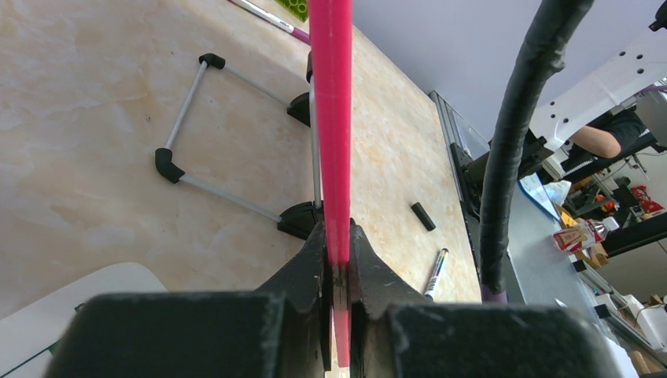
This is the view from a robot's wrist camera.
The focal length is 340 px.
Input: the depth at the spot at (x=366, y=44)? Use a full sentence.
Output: Seen from the camera, the spot at (x=366, y=44) lies at a depth of 27.8 in.
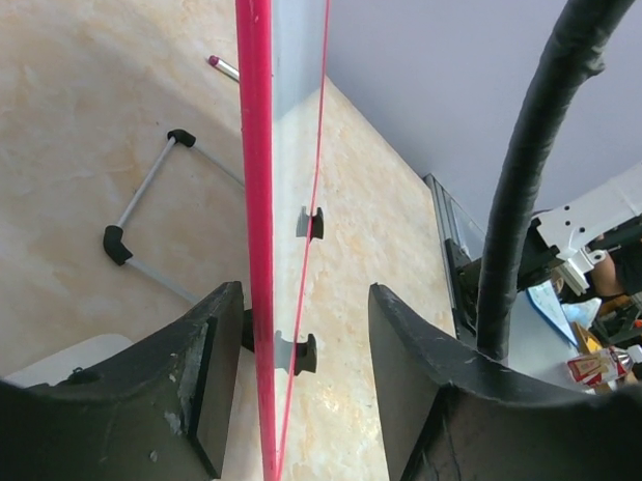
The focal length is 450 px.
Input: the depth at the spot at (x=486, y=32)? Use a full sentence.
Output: Seen from the camera, the spot at (x=486, y=32) lies at a depth of 31.1 in.
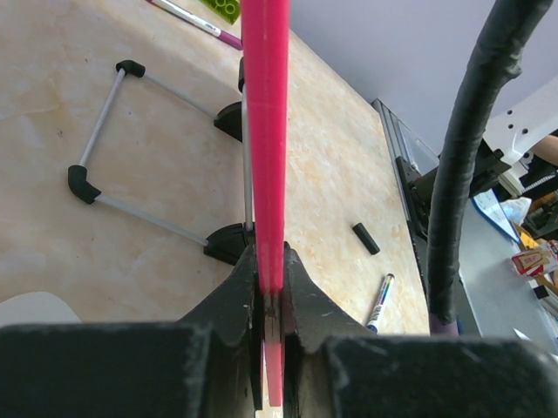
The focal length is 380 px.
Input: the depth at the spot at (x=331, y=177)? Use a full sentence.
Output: Seen from the camera, the spot at (x=331, y=177) lies at a depth of 19.4 in.
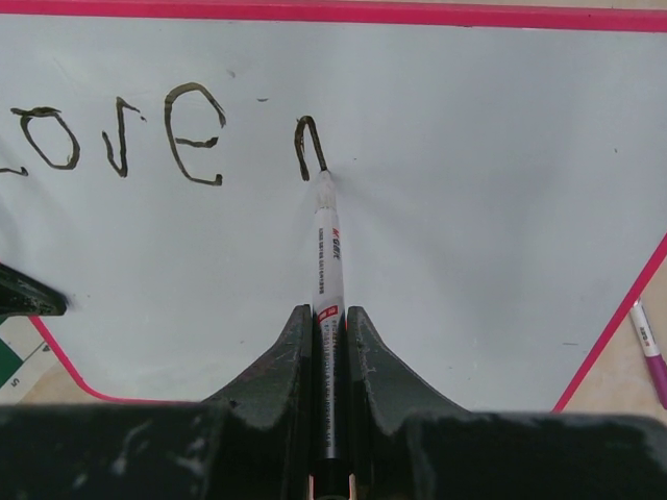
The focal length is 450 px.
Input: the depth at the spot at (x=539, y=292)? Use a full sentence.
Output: Seen from the camera, the spot at (x=539, y=292) lies at a depth of 9.2 in.
